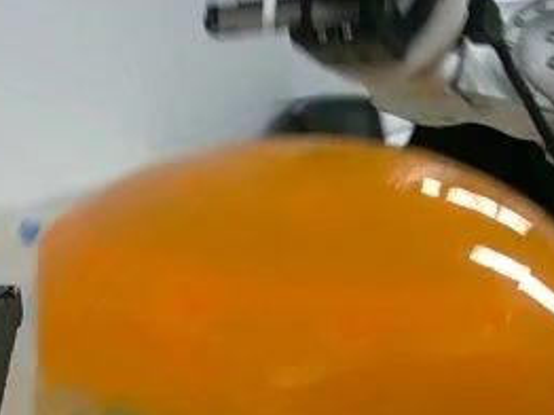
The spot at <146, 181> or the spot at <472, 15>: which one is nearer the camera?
spot at <146, 181>

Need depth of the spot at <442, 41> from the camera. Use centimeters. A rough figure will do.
33

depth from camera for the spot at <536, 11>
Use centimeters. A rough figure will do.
36

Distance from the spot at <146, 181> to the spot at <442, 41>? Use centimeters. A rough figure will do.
18

